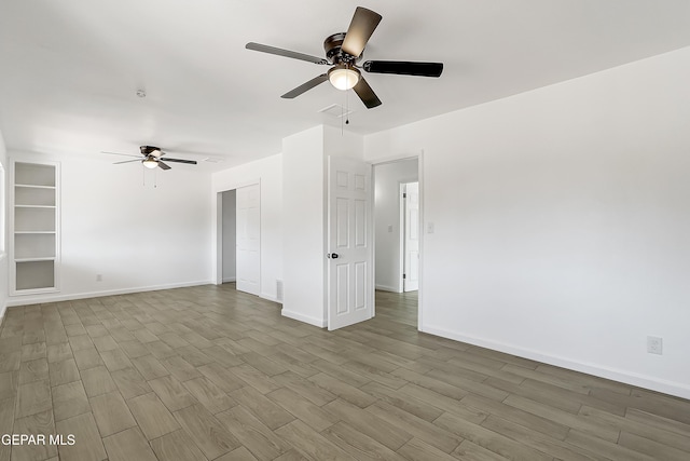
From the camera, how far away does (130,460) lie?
178cm

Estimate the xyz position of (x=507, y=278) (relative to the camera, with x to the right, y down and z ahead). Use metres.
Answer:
(1.64, 0.48, 3.27)

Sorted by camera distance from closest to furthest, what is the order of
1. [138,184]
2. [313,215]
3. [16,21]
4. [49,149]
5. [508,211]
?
[16,21]
[508,211]
[313,215]
[49,149]
[138,184]

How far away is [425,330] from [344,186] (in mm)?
2046

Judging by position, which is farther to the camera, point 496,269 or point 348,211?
point 348,211

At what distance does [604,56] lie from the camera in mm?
2512

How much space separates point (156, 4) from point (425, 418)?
3.06m

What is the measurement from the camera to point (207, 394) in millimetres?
2492

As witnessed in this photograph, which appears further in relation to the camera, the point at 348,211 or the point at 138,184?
the point at 138,184

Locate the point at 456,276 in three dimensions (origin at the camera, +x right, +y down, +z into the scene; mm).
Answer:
(1252, 520, 3637)

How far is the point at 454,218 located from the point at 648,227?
1599 millimetres

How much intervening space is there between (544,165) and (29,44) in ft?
13.9

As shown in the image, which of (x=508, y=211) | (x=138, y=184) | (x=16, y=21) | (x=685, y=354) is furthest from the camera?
(x=138, y=184)

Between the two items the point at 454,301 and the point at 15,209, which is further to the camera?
the point at 15,209

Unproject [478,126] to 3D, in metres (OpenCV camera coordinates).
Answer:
(1.42, -1.11, 3.46)

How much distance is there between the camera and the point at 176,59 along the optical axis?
251cm

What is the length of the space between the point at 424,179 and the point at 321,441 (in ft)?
9.57

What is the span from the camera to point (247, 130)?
14.1ft

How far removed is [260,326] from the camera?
4.20 meters

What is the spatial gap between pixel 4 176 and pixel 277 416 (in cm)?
585

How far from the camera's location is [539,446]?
1.90 metres

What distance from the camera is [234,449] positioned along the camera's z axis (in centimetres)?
187

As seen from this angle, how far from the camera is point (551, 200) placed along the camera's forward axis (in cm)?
301
